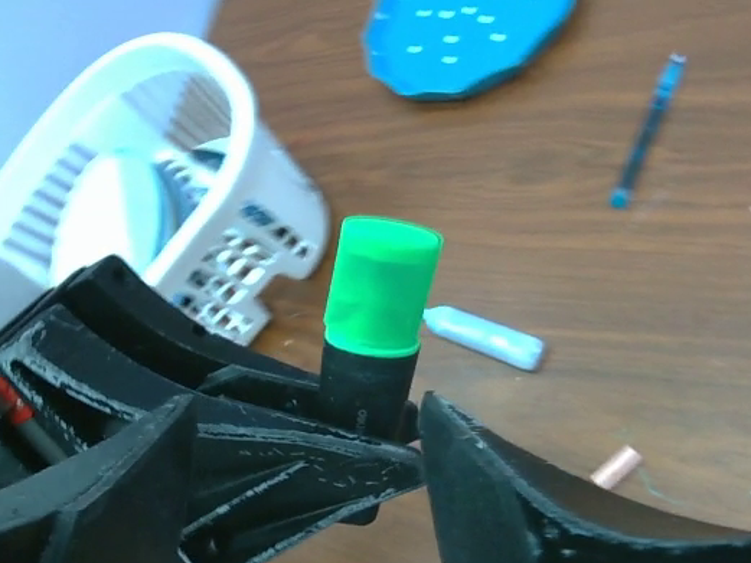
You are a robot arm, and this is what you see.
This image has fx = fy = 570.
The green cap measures 2.6cm across.
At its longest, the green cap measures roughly 3.7cm.
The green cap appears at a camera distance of 14.4cm.
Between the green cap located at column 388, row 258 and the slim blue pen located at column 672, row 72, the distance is 38.7cm.
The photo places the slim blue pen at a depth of 39.9cm.
